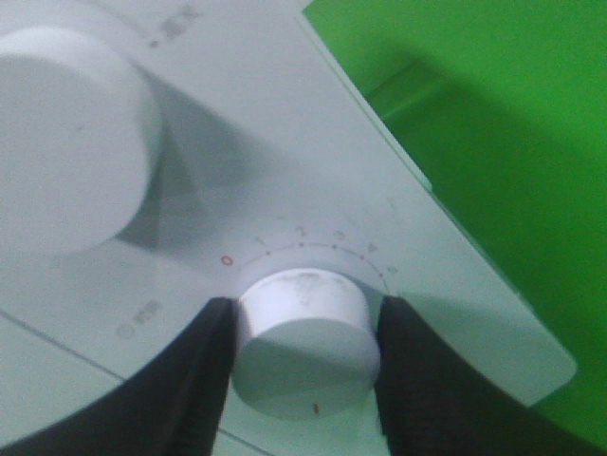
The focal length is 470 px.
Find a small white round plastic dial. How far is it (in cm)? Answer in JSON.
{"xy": [301, 354], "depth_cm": 10.6}
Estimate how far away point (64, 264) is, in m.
0.108
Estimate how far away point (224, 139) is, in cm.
9.8
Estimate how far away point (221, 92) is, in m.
0.093
